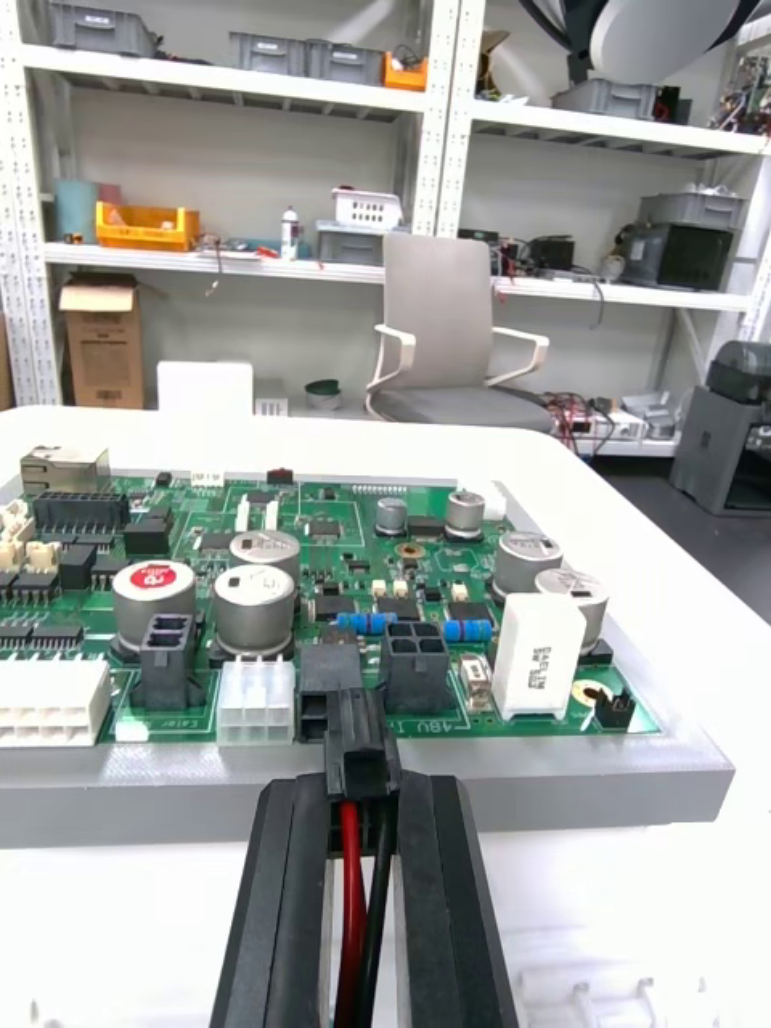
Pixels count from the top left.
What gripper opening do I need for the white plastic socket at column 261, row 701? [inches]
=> approx. 0.5 inches
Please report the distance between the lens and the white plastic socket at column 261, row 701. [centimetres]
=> approx. 11.7 centimetres
